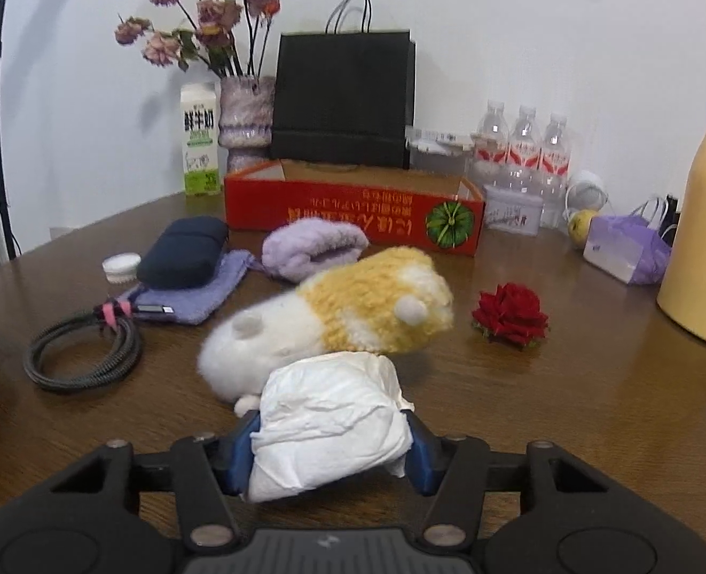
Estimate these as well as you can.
How far is pixel (525, 412) from me, looking through this camera? A rough figure will do. Answer: It's 22 centimetres away.
Find the depth of pixel (83, 318). A rough figure will do. Answer: That's 25 centimetres.
Depth estimate for pixel (272, 209), please. A rough figure will do. Answer: I'd estimate 49 centimetres.
In this picture, how far from the camera is pixel (465, 325)? A rough figure will do. Answer: Around 31 centimetres.
Are the camera and pixel (126, 206) separated by more than 49 centimetres? Answer: Yep.
How far is pixel (84, 167) from where the picture was taken? A rough figure will do. Answer: It's roughly 99 centimetres from the lens.
If you measured straight from pixel (126, 206) to pixel (83, 318) with a ruler, what would you get? A rough figure will do. Answer: It comes to 91 centimetres.
What's the camera's distance to pixel (45, 317)? A rough figure will do. Answer: That's 27 centimetres.
